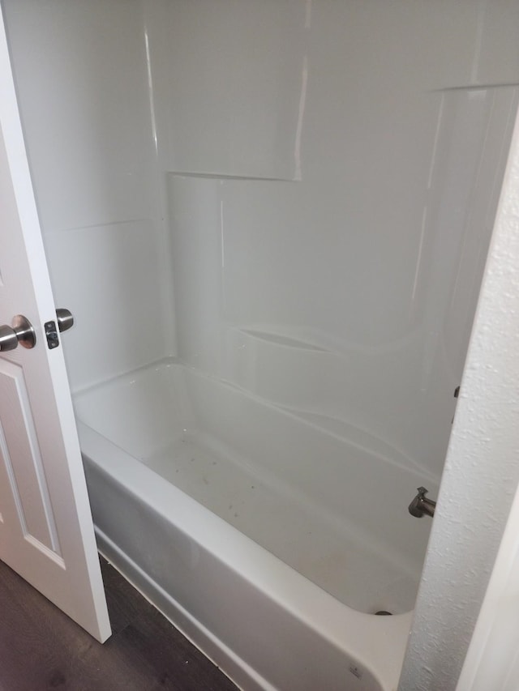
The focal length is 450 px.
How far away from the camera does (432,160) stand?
1210mm

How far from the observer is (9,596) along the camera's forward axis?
4.59 ft

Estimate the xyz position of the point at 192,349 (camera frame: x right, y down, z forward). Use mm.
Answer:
(-302, 18, 2014)

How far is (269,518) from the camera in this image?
160 centimetres

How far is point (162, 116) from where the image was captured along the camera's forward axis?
1.72 m

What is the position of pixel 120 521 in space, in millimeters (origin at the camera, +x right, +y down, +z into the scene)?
(-418, 528, 1339)

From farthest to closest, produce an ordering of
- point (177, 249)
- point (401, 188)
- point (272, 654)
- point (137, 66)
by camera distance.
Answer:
1. point (177, 249)
2. point (137, 66)
3. point (401, 188)
4. point (272, 654)

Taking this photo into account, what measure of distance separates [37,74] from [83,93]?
0.15 metres

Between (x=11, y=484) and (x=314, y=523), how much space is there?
0.97m

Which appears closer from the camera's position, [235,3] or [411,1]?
[411,1]

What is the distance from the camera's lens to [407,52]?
1.16m

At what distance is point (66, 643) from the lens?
129 cm

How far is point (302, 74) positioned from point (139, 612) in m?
1.72

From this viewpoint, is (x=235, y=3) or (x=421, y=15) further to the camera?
(x=235, y=3)

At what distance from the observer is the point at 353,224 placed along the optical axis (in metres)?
1.40

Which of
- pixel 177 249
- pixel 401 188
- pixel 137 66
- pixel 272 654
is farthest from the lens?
pixel 177 249

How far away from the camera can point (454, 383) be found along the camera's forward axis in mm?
1322

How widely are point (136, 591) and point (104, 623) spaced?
184 millimetres

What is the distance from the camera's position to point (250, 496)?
1693 mm

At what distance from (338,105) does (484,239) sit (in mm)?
583

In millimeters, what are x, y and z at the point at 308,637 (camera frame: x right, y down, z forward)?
(97, 580, 884)

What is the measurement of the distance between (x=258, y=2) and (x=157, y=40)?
446 mm

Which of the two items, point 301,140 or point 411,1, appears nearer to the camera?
point 411,1
